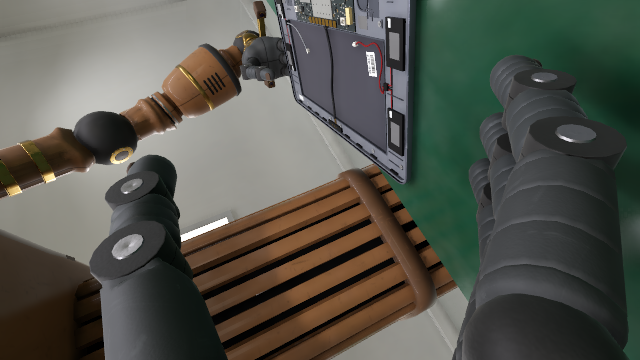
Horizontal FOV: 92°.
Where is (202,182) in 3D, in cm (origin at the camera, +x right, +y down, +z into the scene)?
(-86.3, 1.8, 226.3)

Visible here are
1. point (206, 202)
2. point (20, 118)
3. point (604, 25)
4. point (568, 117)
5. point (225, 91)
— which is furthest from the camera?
point (20, 118)

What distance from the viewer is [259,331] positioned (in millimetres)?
416

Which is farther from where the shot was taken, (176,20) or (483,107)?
(176,20)

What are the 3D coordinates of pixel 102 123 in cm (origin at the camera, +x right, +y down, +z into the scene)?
(-37.6, -9.8, 53.2)

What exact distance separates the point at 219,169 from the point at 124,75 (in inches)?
53.83

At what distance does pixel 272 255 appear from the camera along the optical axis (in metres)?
0.45

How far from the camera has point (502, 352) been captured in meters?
0.04

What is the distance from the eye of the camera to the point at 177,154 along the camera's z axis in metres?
2.37

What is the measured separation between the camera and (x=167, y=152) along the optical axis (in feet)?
7.79

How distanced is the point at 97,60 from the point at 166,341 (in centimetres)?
358.7

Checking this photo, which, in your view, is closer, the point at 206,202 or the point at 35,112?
the point at 206,202

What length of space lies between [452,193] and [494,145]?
5.31 inches

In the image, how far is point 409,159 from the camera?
0.890ft

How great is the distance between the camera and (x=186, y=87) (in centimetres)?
59.8

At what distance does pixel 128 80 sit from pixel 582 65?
3260 millimetres

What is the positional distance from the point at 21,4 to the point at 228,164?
8.199 ft

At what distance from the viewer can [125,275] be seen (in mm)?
81

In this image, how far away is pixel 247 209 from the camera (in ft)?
7.15

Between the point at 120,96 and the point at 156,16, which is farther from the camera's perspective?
the point at 156,16

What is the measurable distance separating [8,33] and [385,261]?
4158 mm

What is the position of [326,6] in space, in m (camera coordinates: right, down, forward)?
(0.006, -0.171, 0.305)

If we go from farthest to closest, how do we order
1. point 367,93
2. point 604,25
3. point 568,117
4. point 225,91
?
point 225,91, point 367,93, point 604,25, point 568,117
